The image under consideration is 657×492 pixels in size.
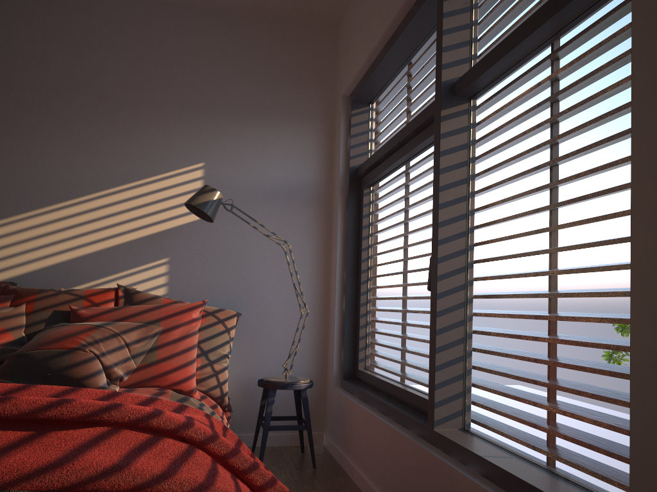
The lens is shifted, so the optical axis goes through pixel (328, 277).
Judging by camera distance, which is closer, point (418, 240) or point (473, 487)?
point (473, 487)

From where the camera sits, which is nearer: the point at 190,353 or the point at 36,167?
the point at 190,353

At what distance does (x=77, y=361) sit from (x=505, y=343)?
1.81 meters

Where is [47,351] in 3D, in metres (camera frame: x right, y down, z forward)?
(-1.27, 0.33, 2.56)

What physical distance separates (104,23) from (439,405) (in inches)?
126

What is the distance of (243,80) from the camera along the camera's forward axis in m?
3.84

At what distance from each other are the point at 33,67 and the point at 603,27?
3.36m

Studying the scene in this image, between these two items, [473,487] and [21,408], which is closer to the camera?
[21,408]

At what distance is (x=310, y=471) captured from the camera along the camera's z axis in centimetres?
323

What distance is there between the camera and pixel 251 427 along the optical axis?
3.76m

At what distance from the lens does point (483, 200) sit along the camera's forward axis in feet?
7.04

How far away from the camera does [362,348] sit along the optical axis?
11.8 ft

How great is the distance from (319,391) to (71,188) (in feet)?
6.80

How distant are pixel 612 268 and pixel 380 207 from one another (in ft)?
6.78

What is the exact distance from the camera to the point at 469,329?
2212 mm

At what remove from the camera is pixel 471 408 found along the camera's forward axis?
2174 mm

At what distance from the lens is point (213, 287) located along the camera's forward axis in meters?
3.74

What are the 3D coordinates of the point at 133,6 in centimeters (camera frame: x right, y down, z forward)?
(-127, -177, 371)

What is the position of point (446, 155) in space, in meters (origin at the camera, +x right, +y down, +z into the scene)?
(0.47, -0.48, 2.27)

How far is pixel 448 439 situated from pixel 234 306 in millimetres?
2041

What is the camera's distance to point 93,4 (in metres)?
3.66

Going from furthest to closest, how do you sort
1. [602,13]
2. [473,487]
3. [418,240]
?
[418,240] → [473,487] → [602,13]

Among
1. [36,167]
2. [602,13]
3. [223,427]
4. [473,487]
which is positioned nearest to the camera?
[602,13]
